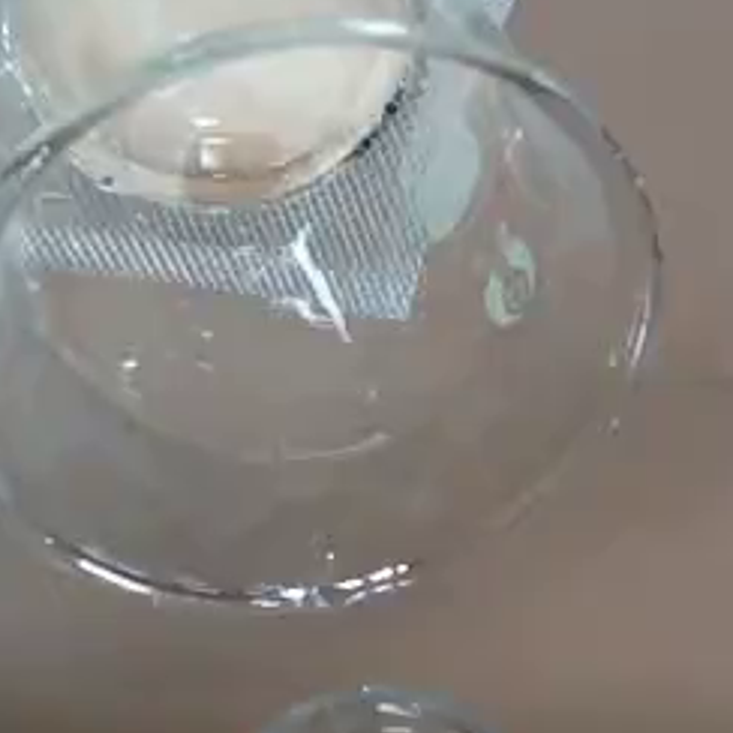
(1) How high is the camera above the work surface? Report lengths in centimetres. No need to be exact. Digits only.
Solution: 37
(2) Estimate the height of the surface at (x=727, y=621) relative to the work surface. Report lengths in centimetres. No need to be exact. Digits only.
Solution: 0
